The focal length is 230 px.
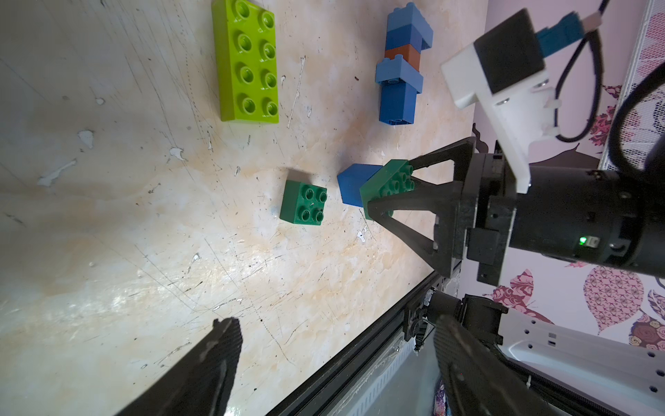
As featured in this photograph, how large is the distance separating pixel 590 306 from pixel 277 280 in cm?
78.8

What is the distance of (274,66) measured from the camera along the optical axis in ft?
0.496

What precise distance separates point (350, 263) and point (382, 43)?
24.8cm

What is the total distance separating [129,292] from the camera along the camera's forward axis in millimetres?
125

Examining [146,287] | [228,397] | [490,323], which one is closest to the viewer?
[228,397]

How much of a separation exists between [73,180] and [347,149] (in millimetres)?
201

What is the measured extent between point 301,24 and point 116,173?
0.525ft

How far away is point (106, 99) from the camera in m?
0.110

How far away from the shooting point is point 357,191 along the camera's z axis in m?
0.227

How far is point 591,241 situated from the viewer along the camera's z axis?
5.41 inches

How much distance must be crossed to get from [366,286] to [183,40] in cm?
29.8

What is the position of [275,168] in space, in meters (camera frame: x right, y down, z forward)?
(-0.047, -0.024, 0.185)

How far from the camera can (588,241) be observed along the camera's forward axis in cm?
13.8

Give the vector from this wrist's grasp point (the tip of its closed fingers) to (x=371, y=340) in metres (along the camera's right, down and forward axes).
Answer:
(0.054, 0.146, 0.252)

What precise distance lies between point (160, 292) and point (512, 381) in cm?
16.8

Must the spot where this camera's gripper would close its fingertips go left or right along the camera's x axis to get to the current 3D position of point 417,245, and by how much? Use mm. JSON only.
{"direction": "right", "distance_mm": 65}

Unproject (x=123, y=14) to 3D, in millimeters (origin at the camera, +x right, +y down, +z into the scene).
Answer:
(-101, -82, 110)

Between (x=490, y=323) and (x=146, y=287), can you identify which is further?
(x=490, y=323)

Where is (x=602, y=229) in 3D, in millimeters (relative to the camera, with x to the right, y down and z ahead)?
(155, 16, 134)

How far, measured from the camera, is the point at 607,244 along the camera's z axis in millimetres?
134

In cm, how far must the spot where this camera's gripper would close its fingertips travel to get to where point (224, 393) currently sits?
4.5

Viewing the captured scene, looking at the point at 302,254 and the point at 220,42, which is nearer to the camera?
the point at 220,42

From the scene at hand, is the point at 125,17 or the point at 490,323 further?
the point at 490,323

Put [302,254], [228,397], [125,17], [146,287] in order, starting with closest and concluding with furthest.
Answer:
[228,397], [125,17], [146,287], [302,254]

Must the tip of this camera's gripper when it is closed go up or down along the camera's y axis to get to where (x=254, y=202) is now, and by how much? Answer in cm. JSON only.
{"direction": "up", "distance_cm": 4.8}

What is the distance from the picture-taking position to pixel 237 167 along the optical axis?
0.161 meters

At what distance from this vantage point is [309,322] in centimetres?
23.9
